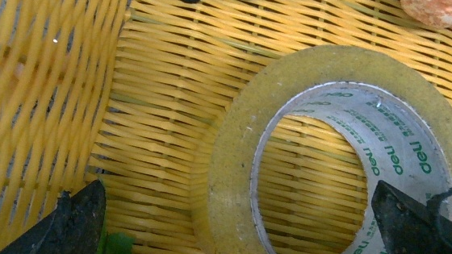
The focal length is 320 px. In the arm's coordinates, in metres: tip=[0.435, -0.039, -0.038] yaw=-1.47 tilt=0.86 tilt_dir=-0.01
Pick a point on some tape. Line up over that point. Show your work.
Tape: at (403, 129)
Spot straight below the gripper: (236, 193)
Offset right in the image ~ 0.073 m
Offset up in the image ~ 0.030 m
Image right, in the arm's axes = (cos(yaw), sin(yaw)) = (cos(-1.47), sin(-1.47)) = (0.101, -0.995)
Image up, in the arm's axes = (-sin(yaw), cos(yaw)) = (0.995, 0.101)
Move = offset right * image right + offset up * image up = 0.073 * (0.101, -0.995) + 0.030 * (0.995, 0.101) = (0.037, -0.070) m
Target = tip + move = (0.435, -0.039) + (0.037, -0.070) = (0.472, -0.109) m
Distance to move = sqrt(0.037**2 + (-0.070)**2) = 0.079 m
Lined up to begin with (within 0.02 m)? 0.079 >= 0.02, so no
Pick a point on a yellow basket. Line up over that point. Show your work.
Yellow basket: at (106, 80)
Spot straight below the gripper: (236, 193)
Offset right in the image ~ -0.052 m
Offset up in the image ~ 0.056 m
Image right, in the arm's axes = (cos(yaw), sin(yaw)) = (cos(-1.47), sin(-1.47)) = (0.101, -0.995)
Image up, in the arm's axes = (-sin(yaw), cos(yaw)) = (0.995, 0.101)
Move = offset right * image right + offset up * image up = -0.052 * (0.101, -0.995) + 0.056 * (0.995, 0.101) = (0.050, 0.057) m
Target = tip + move = (0.435, -0.039) + (0.050, 0.057) = (0.485, 0.018) m
Distance to move = sqrt(0.050**2 + 0.057**2) = 0.076 m
Lined up to begin with (within 0.02 m)? 0.076 >= 0.02, so no
